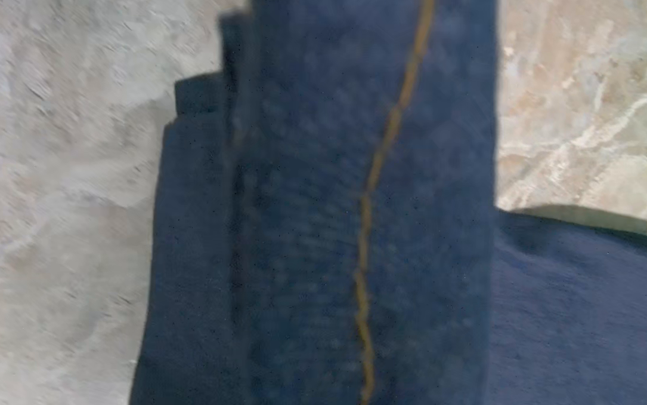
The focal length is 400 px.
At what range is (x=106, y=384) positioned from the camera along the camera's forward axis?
0.702 ft

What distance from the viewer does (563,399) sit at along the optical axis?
10.83 inches

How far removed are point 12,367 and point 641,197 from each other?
0.427 m

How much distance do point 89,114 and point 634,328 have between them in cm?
39.2

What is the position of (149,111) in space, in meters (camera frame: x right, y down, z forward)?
(-0.083, -0.039, 0.214)

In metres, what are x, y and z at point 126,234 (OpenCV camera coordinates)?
(-0.097, 0.017, 0.214)

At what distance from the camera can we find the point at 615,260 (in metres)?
0.280

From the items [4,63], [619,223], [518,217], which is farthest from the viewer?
[619,223]

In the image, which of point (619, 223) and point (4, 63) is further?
point (619, 223)

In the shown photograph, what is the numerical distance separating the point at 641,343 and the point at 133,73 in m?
0.396

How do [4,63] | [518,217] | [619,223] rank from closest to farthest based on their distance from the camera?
[4,63], [518,217], [619,223]

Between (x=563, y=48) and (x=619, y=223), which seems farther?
(x=619, y=223)

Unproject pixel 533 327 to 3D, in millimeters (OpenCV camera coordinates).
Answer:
(153, 85, 268)

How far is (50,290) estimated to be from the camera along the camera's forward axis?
207 mm

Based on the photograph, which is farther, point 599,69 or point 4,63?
point 599,69

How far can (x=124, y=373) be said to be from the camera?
0.710ft

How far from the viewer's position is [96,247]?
21.1 centimetres

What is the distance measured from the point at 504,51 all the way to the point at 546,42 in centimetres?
3.6

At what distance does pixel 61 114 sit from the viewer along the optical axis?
8.10 inches

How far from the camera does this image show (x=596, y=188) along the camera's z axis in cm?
28.9

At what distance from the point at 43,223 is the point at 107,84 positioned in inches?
2.67

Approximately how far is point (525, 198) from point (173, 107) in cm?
22.7

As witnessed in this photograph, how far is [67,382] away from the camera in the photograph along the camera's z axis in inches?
8.25
